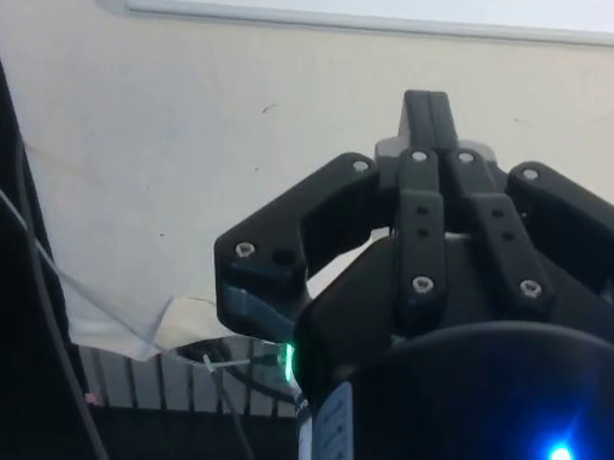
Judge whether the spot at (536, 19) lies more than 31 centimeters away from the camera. Yep.
